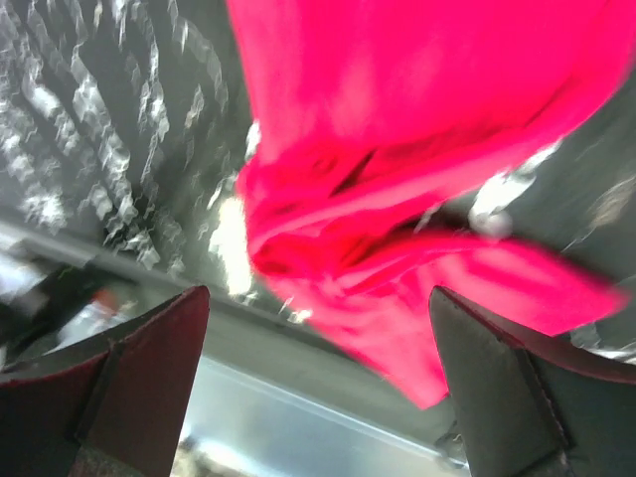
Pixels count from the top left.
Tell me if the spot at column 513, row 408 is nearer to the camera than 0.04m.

No

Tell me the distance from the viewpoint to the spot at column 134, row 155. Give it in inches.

The camera is 13.8in from the spot at column 134, row 155.

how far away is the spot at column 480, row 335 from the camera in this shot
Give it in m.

It's roughly 0.102m from the lens.

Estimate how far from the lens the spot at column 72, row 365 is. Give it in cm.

Roughly 7.5cm.

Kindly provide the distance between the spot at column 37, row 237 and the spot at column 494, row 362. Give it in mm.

Around 607mm, point to point.

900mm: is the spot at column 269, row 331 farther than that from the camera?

No

